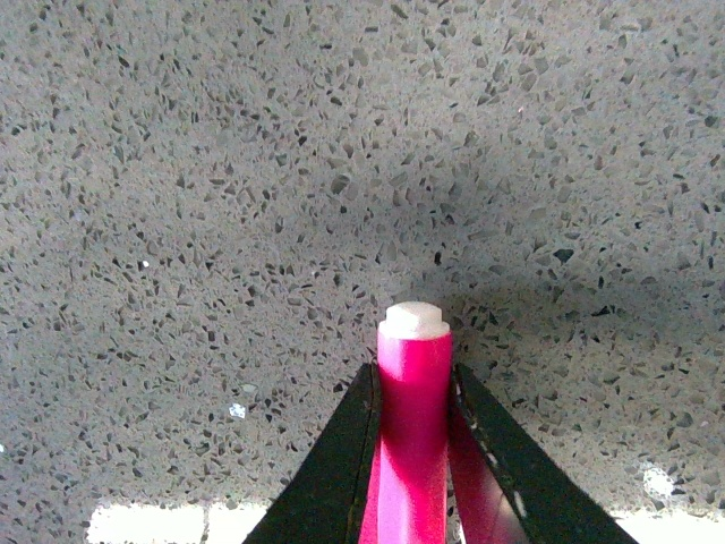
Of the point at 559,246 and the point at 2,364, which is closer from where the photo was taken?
the point at 559,246

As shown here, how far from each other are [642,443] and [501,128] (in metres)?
0.074

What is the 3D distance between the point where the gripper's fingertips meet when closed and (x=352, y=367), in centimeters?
1.1

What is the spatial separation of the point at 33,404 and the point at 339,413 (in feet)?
0.307

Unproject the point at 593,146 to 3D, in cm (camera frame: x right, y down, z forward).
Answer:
(4.7, -2.7, 9.1)

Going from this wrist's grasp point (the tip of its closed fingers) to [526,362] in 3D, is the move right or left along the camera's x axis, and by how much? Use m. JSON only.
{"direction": "right", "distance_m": 0.028}

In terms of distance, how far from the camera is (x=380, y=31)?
0.314ft

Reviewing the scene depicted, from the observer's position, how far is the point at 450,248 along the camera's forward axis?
3.87 inches

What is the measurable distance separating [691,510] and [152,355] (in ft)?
0.421

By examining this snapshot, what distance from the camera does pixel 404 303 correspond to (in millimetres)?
97

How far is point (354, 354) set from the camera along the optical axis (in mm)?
104

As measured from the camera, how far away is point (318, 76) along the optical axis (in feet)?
0.325

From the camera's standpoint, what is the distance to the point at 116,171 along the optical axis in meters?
0.109

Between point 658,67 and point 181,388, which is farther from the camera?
point 181,388

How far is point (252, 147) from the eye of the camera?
0.338ft

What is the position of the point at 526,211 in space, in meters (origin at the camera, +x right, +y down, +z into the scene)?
(0.034, -0.014, 0.095)

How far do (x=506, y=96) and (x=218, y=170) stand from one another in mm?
66

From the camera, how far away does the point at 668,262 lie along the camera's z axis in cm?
9.2

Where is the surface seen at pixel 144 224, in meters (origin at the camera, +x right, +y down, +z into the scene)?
(-0.053, -0.013, 0.109)

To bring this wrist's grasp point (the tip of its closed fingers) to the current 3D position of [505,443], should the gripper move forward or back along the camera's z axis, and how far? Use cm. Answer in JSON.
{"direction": "back", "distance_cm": 2.8}

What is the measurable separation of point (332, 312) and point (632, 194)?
0.068 meters

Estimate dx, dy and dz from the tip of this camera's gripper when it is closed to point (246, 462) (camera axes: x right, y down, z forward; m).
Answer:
(-0.037, 0.024, 0.011)

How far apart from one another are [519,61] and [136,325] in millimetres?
107

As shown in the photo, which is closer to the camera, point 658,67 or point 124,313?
point 658,67

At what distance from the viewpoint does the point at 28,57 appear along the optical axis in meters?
0.110
